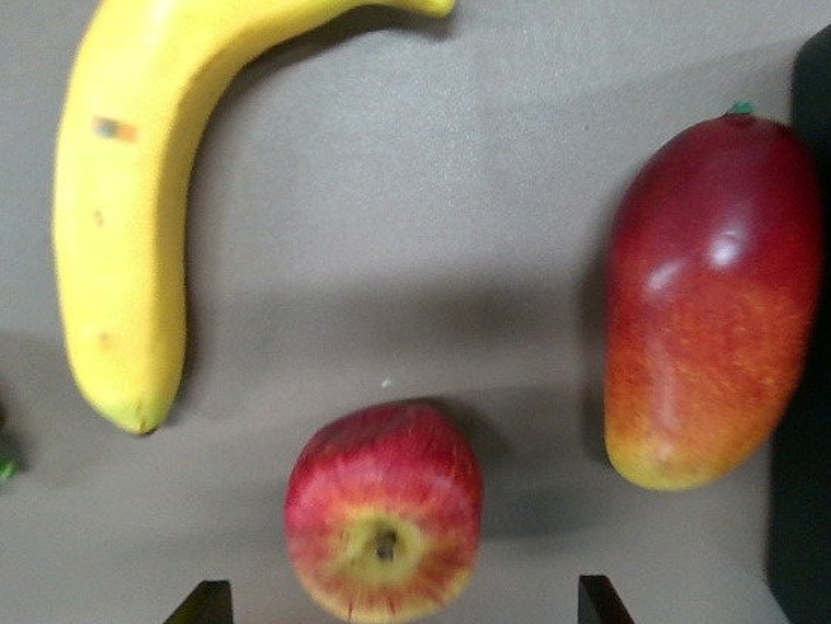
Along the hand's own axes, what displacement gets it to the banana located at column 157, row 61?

Left 7.3cm, up 15.0cm, forward 1.6cm.

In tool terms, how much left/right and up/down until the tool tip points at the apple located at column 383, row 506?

Left 0.9cm, up 2.0cm.

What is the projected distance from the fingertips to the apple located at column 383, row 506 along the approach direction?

1.4cm.

